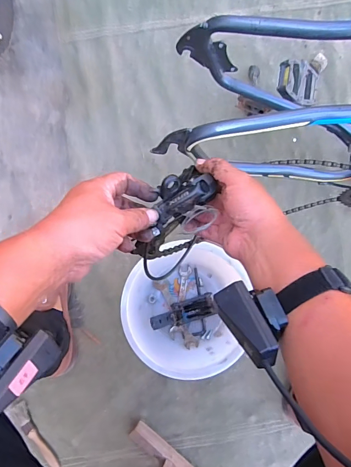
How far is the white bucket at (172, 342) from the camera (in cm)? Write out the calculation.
Endpoints: (196, 244), (196, 380)
Actual size ≈ 27.1 cm
Size in pixels = 380 - 244 = 136 px
Focal length ≈ 350 px
Depth = focal length × actual size / size in pixels = 350 × 27.1 / 136 = 69.7 cm
